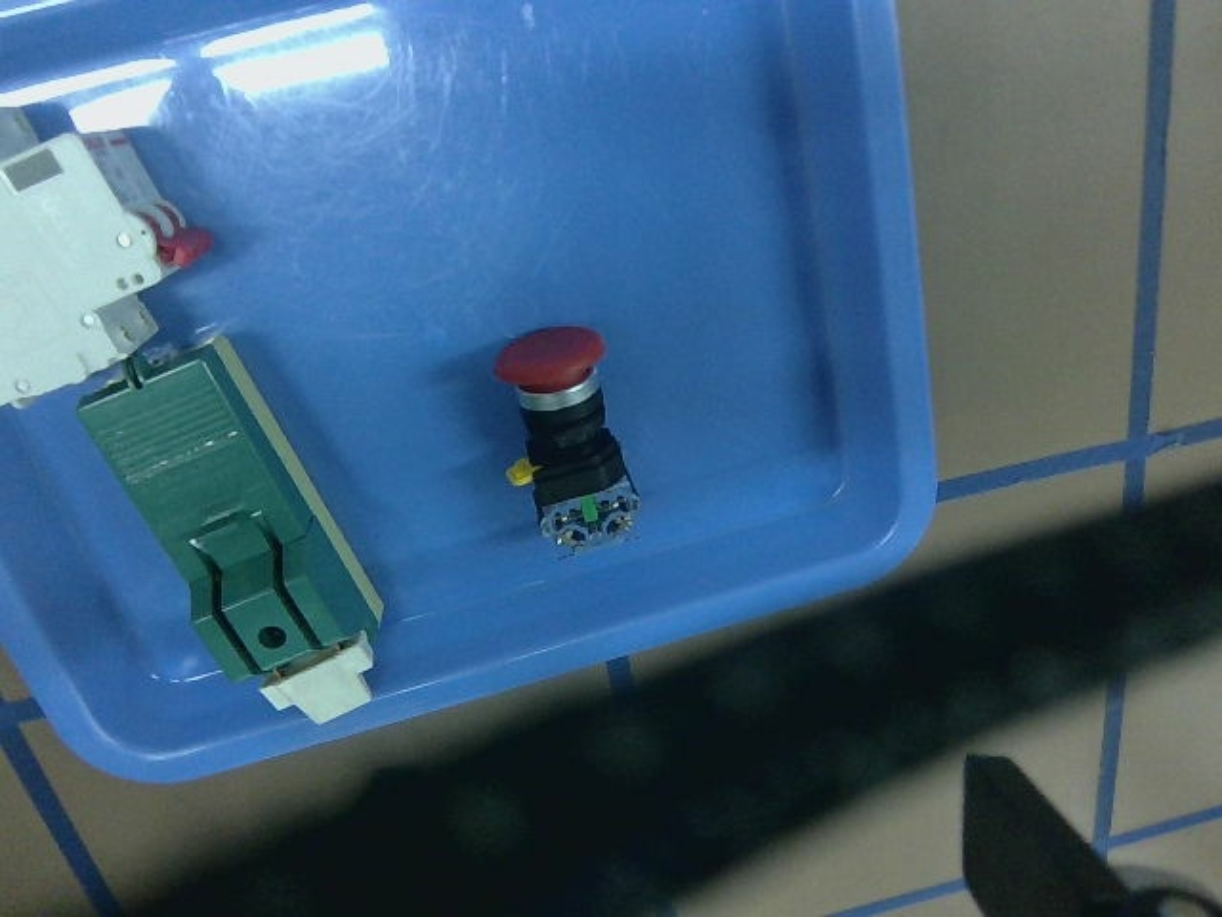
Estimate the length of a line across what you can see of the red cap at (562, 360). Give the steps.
True size ≈ 3.5 cm
Edge pixels: (497, 360), (598, 360)
Size in pixels = 598 - 497 = 101 px
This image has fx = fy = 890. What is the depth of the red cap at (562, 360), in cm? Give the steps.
Depth = focal length * true size / size in pixels = 890 * 3.5 / 101 = 30.8 cm
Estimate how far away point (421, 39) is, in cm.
27.6
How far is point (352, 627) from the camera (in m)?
0.310
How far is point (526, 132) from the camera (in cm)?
29.2
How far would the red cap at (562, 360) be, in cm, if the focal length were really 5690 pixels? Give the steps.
Depth = focal length * true size / size in pixels = 5690 * 3.5 / 101 = 197.2 cm
